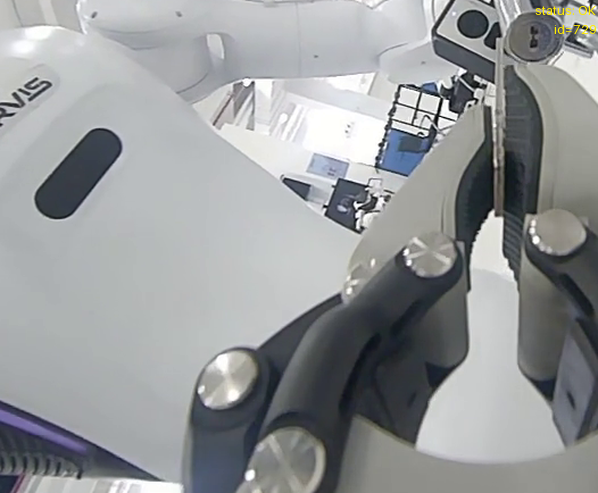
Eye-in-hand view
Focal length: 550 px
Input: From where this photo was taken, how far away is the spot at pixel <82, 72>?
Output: 44.5 cm
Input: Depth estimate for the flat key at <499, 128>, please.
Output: 10.3 cm
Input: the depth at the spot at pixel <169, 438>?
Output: 44.3 cm
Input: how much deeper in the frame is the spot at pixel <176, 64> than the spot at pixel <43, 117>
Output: 24.1 cm
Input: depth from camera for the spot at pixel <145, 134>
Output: 45.8 cm
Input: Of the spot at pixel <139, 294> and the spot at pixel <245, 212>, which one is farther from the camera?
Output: the spot at pixel <245, 212>
